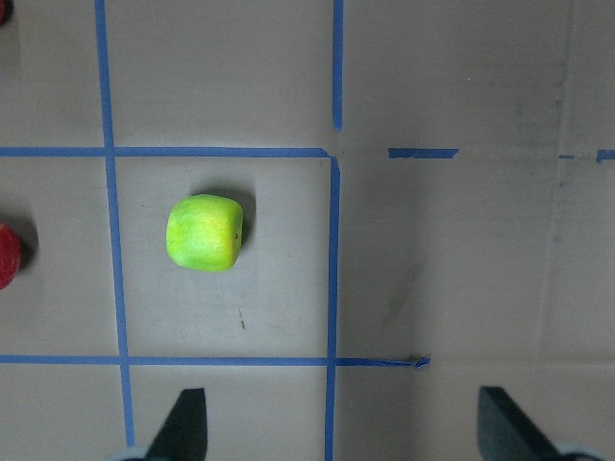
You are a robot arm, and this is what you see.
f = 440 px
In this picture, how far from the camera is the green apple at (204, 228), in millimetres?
~418 mm
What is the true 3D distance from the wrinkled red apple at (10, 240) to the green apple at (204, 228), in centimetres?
~21.8 cm
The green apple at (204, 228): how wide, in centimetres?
~7.1 cm
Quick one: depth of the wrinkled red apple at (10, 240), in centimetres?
~46.1 cm
